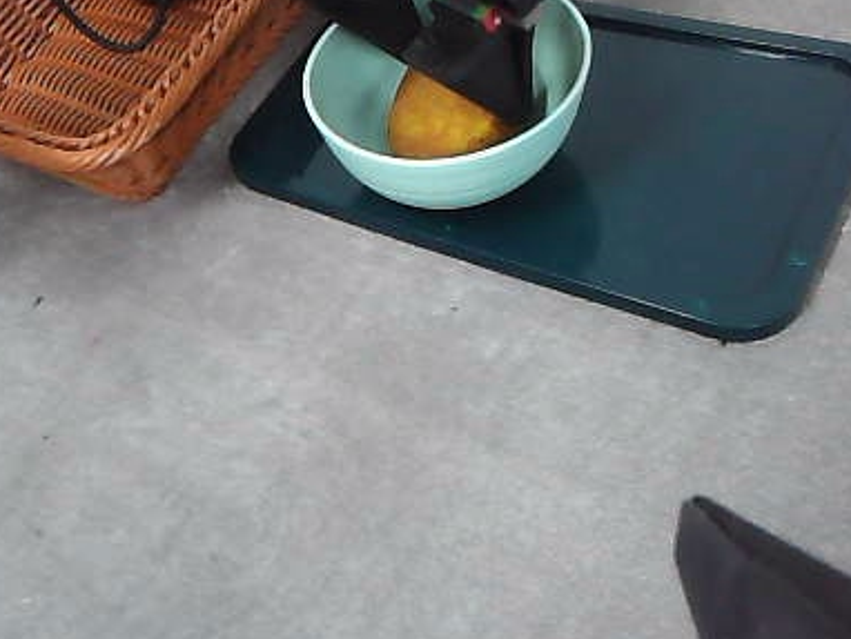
1. How far should you strafe to line up with the bowl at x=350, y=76?
The left/right displacement of the bowl relative to the tool tip is 20mm to the right.
2. How much farther forward along the gripper's axis is the bowl than the fingertips?
The remaining forward travel before the fingers are even with the bowl is 354mm.
